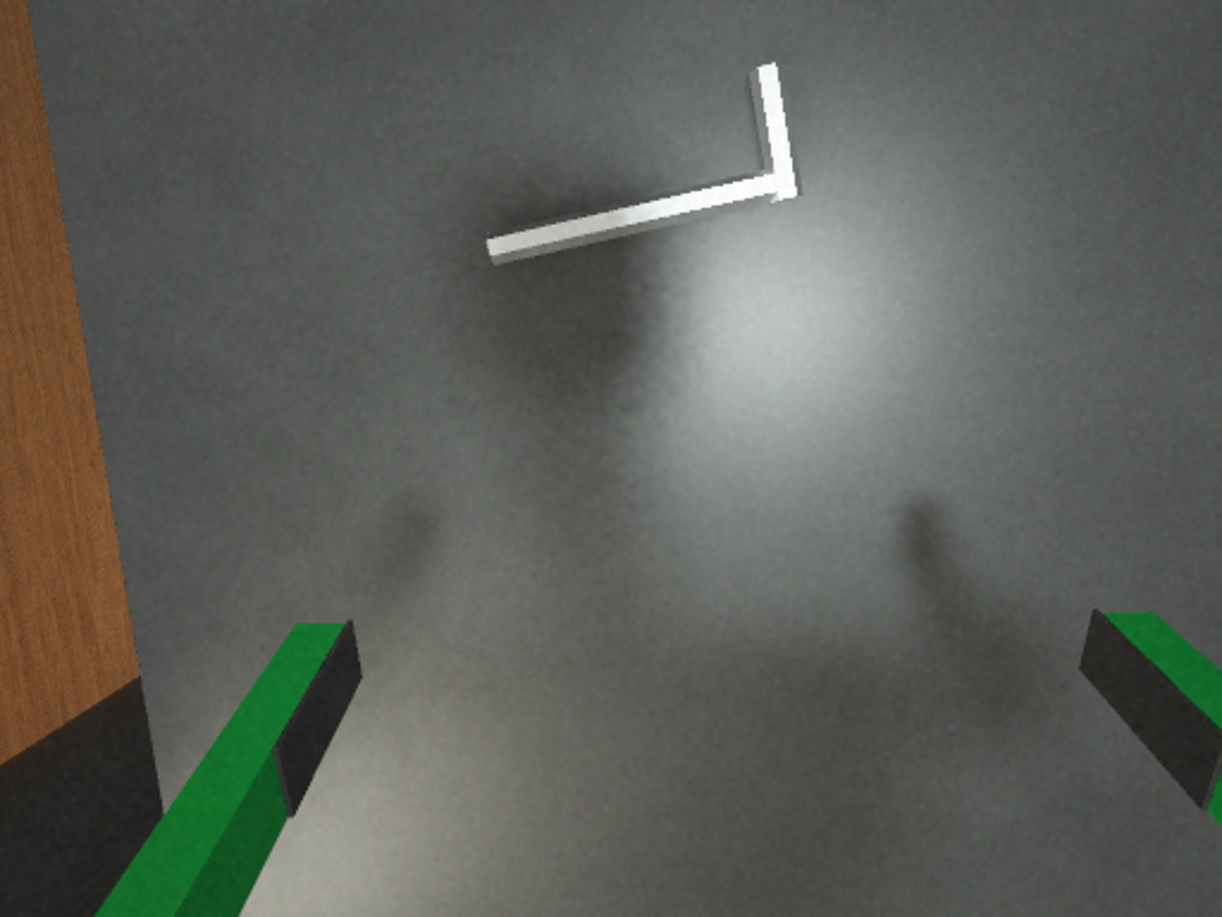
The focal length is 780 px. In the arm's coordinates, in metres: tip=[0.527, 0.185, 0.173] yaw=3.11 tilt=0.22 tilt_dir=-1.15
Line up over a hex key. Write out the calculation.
Hex key: pixel (679, 201)
Where the gripper would land: (711, 487)
Error right in the picture: about -0.008 m
Error up in the picture: about 0.077 m
Picture right, in the arm's axes = (cos(yaw), sin(yaw)) = (cos(3.11), sin(3.11)) = (-1.000, 0.032)
Picture up, in the arm's axes = (-sin(yaw), cos(yaw)) = (-0.032, -1.000)
Move = error right * picture right + error up * picture up = -0.008 * (-1.000, 0.032) + 0.077 * (-0.032, -1.000) = (0.006, -0.077) m
Target = tip + move = (0.527, 0.185) + (0.006, -0.077) = (0.533, 0.108) m
Length of the move = sqrt(0.006^2 + (-0.077)^2) = 0.077 m
Lined up to begin with (within 0.02 m)? 0.077 >= 0.02, so no
